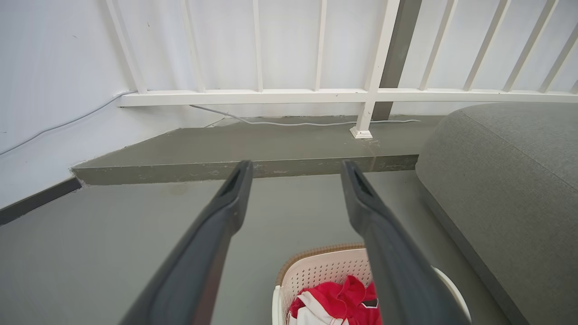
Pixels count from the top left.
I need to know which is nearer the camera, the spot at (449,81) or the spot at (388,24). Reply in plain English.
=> Comparing how far the spot at (449,81) and the spot at (388,24) are from the camera, the nearer is the spot at (388,24).
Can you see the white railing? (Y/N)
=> Y
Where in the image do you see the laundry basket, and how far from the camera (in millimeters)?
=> (316,273), 420 mm
